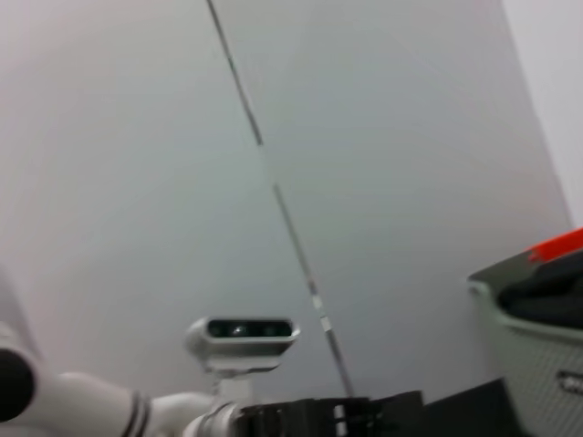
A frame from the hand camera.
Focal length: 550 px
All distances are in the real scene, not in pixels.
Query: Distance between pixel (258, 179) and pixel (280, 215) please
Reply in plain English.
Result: I get 5.8 centimeters.
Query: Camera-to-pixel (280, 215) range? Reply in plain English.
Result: It's about 75.9 centimeters away.
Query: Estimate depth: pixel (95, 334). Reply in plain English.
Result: About 75.7 centimeters from the camera.
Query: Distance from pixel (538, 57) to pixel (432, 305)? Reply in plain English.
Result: Best guess: 36.8 centimeters.
